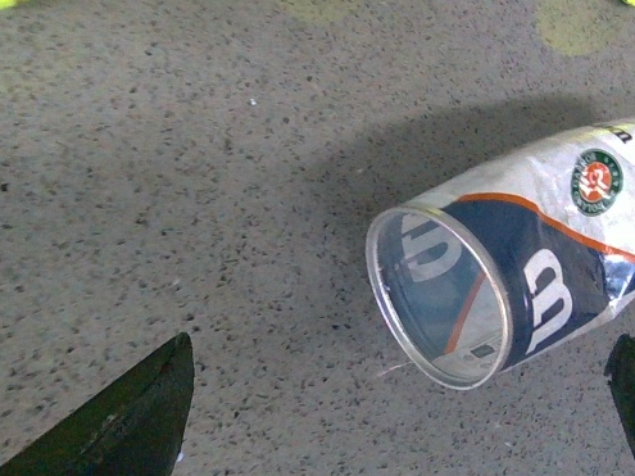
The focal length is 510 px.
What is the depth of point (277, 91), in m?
0.229
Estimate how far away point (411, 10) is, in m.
0.275
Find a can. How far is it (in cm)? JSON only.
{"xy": [526, 252], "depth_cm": 18.2}
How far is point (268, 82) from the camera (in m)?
0.228
